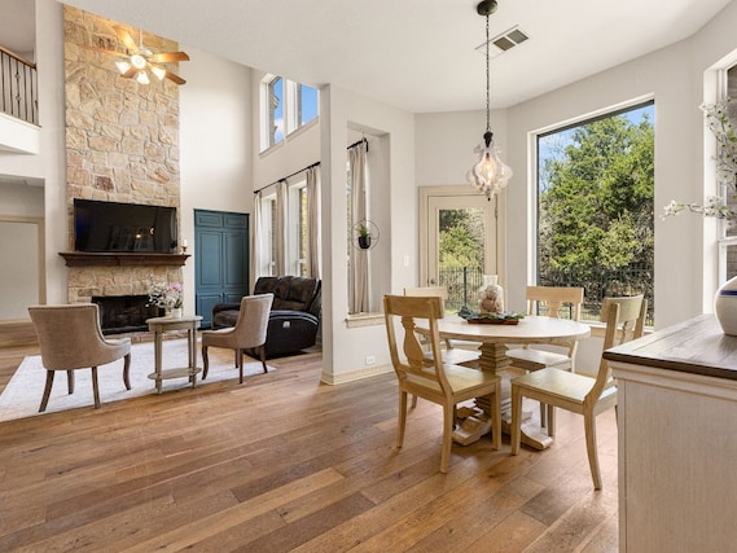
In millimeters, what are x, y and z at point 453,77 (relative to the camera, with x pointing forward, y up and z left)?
(3688, 1914, -826)

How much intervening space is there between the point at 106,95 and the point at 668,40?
784cm

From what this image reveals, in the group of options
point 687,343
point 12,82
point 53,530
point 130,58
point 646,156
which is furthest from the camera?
point 12,82

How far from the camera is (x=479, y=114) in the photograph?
14.8 feet

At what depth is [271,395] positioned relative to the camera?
359cm

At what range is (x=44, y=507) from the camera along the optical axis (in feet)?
6.47

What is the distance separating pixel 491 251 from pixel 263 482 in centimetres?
343

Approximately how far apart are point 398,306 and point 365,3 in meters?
2.07

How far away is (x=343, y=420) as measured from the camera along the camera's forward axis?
116 inches

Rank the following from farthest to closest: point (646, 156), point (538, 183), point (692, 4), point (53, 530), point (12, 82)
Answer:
point (12, 82) → point (538, 183) → point (646, 156) → point (692, 4) → point (53, 530)

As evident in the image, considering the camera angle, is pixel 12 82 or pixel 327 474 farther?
pixel 12 82

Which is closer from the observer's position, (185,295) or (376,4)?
(376,4)

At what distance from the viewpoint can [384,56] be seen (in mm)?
3325

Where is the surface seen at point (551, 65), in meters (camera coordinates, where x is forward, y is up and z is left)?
(3.45, 1.92, -1.66)

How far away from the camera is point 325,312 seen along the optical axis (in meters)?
3.93

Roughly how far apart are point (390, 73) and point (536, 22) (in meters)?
1.32

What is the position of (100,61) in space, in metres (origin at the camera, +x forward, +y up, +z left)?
(6.62, 3.56, 4.43)

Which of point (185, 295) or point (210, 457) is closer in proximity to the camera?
point (210, 457)

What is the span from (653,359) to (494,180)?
206 centimetres

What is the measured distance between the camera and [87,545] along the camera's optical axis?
5.51 feet

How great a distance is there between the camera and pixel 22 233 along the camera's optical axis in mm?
8854

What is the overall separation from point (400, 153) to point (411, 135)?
0.97 feet

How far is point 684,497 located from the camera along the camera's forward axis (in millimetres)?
992
